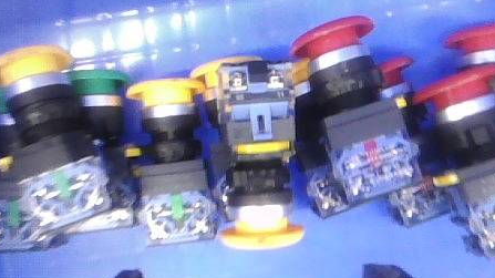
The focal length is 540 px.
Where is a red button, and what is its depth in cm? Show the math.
Pixel: (336, 34)
Edge pixels: (290, 50), (372, 22)
Size in pixels = √((372 - 290)² + (50 - 22)²) = 87 px
True size ≈ 3.6 cm
Distance = focal length × true size / size in pixels = 540 × 3.6 / 87 = 22.3 cm
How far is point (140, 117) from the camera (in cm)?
27.6
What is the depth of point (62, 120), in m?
0.23
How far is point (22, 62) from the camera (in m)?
0.23
